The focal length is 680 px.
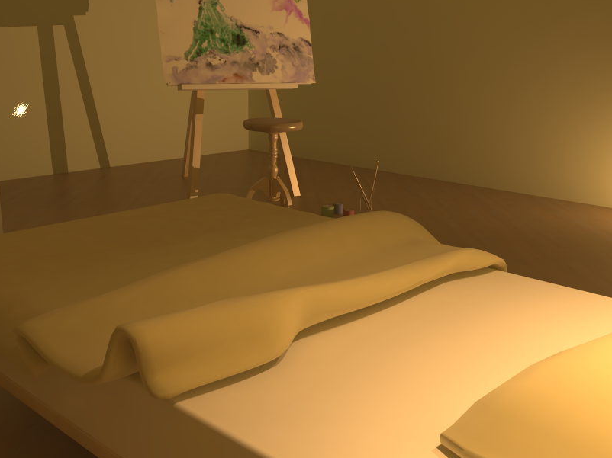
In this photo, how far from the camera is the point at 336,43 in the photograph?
561cm

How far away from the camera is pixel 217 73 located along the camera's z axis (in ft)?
13.5

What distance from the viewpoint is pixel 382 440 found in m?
1.03

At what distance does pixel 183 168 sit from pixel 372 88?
1.65 m

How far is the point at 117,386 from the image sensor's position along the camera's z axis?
1247 mm

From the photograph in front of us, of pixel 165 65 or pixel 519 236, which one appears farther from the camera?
pixel 165 65

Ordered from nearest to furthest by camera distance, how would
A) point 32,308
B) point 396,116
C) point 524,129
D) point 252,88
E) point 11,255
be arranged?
1. point 32,308
2. point 11,255
3. point 252,88
4. point 524,129
5. point 396,116

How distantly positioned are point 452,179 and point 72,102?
115 inches

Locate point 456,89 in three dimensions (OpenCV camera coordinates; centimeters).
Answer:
(111, -103, 493)

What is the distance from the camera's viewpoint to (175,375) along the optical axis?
44.9 inches

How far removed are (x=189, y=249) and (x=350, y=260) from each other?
440 millimetres

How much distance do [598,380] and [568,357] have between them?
8 cm

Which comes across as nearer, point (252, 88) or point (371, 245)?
point (371, 245)

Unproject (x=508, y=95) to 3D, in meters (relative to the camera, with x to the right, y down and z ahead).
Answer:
(1.42, -0.93, 4.67)

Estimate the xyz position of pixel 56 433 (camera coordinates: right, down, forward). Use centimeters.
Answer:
(-63, 52, 174)

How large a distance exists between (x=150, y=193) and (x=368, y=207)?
1513 millimetres

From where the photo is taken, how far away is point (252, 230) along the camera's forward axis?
6.70ft

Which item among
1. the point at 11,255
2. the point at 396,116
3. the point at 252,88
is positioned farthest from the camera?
the point at 396,116

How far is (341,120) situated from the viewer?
5.73 meters

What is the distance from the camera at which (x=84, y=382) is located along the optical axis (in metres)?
1.16

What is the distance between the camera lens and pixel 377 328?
4.72 feet

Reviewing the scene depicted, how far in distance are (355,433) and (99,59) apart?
15.8 feet
